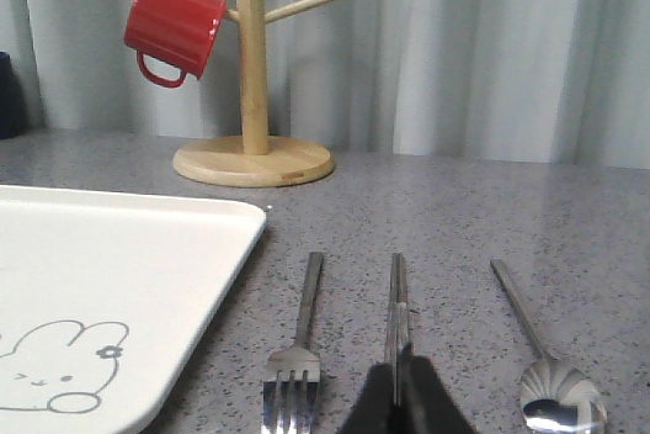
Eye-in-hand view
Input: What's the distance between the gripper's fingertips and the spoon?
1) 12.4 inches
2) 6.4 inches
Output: 2)
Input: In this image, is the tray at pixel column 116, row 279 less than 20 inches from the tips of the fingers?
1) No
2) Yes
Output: 2)
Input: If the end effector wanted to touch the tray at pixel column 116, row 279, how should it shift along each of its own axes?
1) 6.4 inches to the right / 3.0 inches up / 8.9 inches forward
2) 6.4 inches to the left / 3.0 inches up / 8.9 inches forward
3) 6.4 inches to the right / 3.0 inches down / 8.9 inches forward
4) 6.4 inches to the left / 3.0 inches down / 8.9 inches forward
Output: 4)
